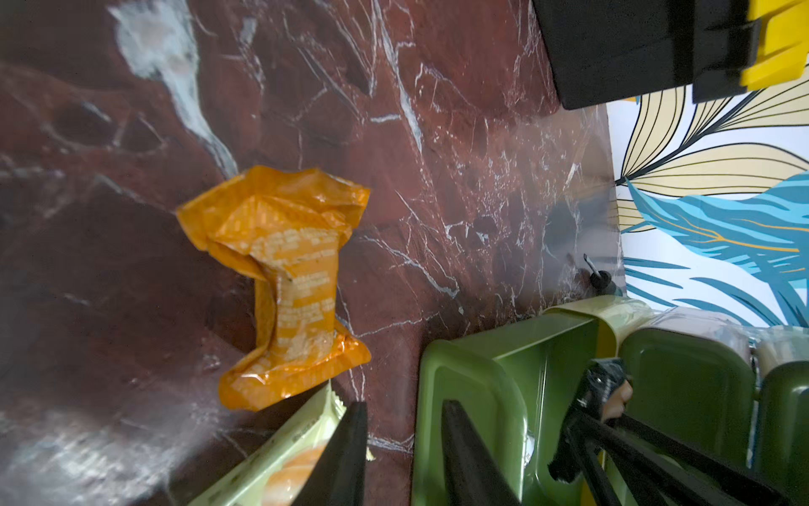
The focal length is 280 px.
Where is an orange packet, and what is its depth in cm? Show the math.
Pixel: (284, 285)
Edge pixels: (264, 166), (316, 385)
Span in the image = √((316 − 264)² + (385 − 166)²) = 225 px
Actual span ≈ 8.5 cm
Distance = focal length × actual span ÷ span in the image = 280 × 8.5 ÷ 225 = 10.6 cm
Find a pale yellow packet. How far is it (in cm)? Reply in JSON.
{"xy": [284, 461], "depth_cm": 11.5}
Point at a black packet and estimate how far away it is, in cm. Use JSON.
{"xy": [606, 386], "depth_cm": 17.0}
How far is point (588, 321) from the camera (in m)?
0.256
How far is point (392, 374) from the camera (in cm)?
17.5
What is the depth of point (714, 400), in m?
0.197
